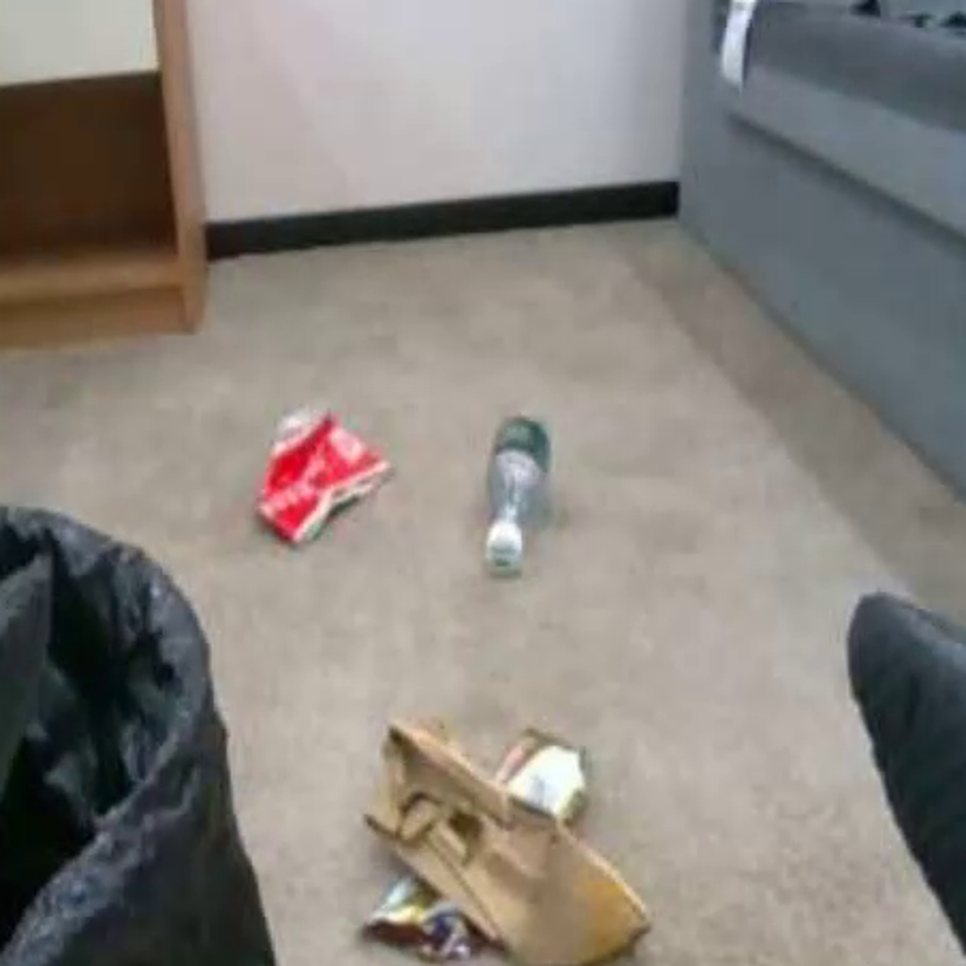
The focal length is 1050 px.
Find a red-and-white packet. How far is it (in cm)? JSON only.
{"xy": [328, 469], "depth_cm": 109.8}
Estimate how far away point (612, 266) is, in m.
1.649
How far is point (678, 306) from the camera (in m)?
1.491
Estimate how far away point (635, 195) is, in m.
1.837
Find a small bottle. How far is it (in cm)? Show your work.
Position in the image: (520, 462)
Opposite edges: (508, 576), (524, 417)
Size in pixels = sqrt((524 - 508)^2 + (576 - 417)^2) = 160 px
True size ≈ 14.4 cm
Depth = focal length * true size / size in pixels = 1050 * 14.4 / 160 = 94.5 cm
